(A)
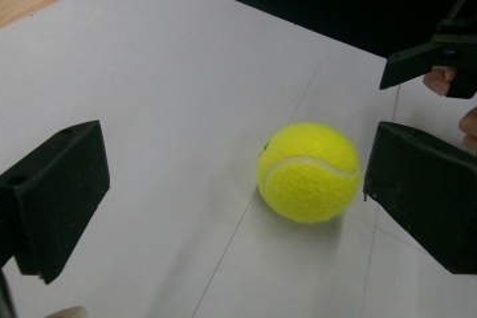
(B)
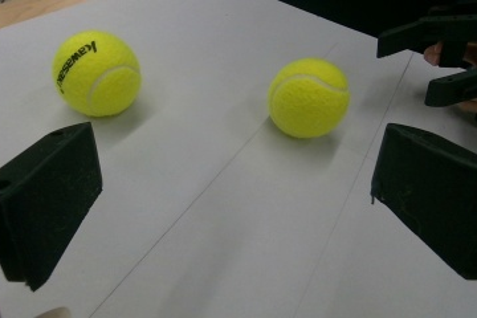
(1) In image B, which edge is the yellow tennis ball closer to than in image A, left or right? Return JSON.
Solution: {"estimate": "left"}
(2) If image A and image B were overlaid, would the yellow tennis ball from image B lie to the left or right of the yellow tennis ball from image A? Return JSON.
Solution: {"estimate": "left"}
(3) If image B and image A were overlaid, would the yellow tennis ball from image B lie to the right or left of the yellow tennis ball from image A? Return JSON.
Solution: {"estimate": "left"}
